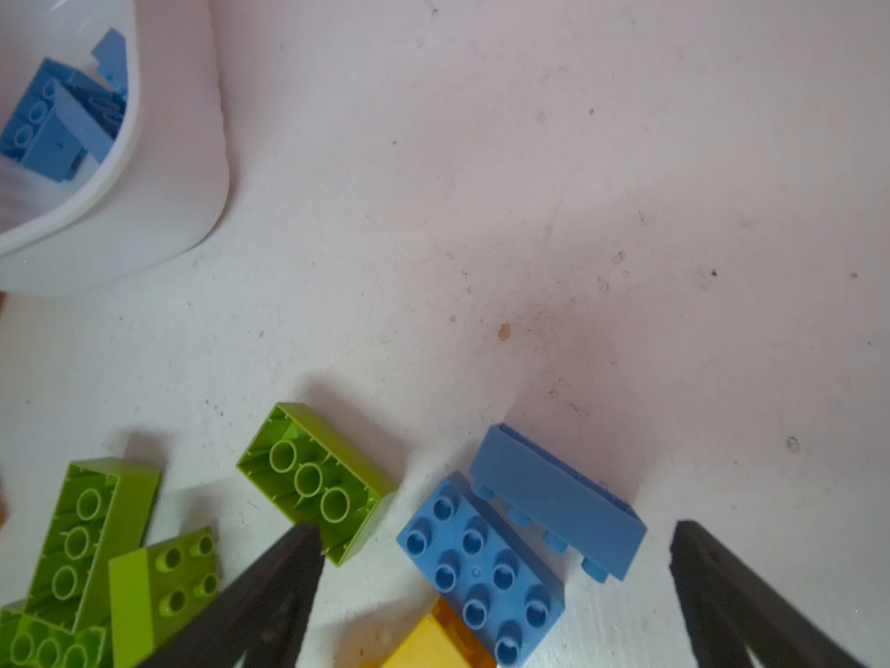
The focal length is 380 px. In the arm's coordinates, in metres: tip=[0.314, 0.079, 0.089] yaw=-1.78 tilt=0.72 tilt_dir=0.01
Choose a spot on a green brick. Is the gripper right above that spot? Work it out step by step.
Green brick: at (313, 473)
Spot straight below the gripper: (512, 501)
Gap right in the image ≈ -0.091 m
Gap up in the image ≈ 0.006 m
Image right, in the arm's axes = (cos(yaw), sin(yaw)) = (cos(-1.78), sin(-1.78)) = (-0.208, -0.978)
Image up, in the arm's axes = (-sin(yaw), cos(yaw)) = (0.978, -0.208)
Move = gap right × image right + gap up × image up = -0.091 × (-0.208, -0.978) + 0.006 × (0.978, -0.208) = (0.025, 0.088) m
Target = tip + move = (0.314, 0.079) + (0.025, 0.088) = (0.339, 0.167) m
Distance to move = √(0.025² + 0.088²) = 0.091 m
Lined up (within 0.02 m)? 0.091 ≥ 0.02, so no
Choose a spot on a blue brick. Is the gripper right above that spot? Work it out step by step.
Blue brick: at (496, 583)
Spot straight below the gripper: (512, 501)
Gap right in the image ≈ -0.008 m
Gap up in the image ≈ -0.028 m
Image right, in the arm's axes = (cos(yaw), sin(yaw)) = (cos(-1.78), sin(-1.78)) = (-0.208, -0.978)
Image up, in the arm's axes = (-sin(yaw), cos(yaw)) = (0.978, -0.208)
Move = gap right × image right + gap up × image up = -0.008 × (-0.208, -0.978) + (-0.028) × (0.978, -0.208) = (-0.026, 0.014) m
Target = tip + move = (0.314, 0.079) + (-0.026, 0.014) = (0.288, 0.093) m
Distance to move = √((-0.026)² + 0.014²) = 0.030 m
Lined up (within 0.02 m)? 0.030 ≥ 0.02, so no
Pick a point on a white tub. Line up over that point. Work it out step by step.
White tub: at (53, 239)
Spot straight below the gripper: (512, 501)
Gap right in the image ≈ -0.193 m
Gap up in the image ≈ 0.099 m
Image right, in the arm's axes = (cos(yaw), sin(yaw)) = (cos(-1.78), sin(-1.78)) = (-0.208, -0.978)
Image up, in the arm's axes = (-sin(yaw), cos(yaw)) = (0.978, -0.208)
Move = gap right × image right + gap up × image up = -0.193 × (-0.208, -0.978) + 0.099 × (0.978, -0.208) = (0.137, 0.168) m
Target = tip + move = (0.314, 0.079) + (0.137, 0.168) = (0.451, 0.247) m
Distance to move = √(0.137² + 0.168²) = 0.217 m
Lined up before the move (within 0.02 m)? 0.217 ≥ 0.02, so no
